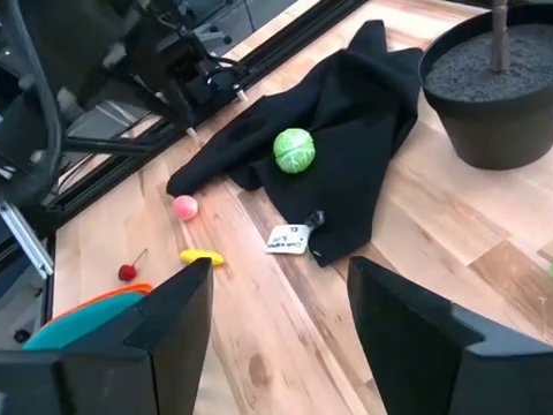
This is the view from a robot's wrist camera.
- Estimate the lime-green ball at 293,143's real width, not how big it looks in the image.
A. 2.2 cm
B. 4.8 cm
- B
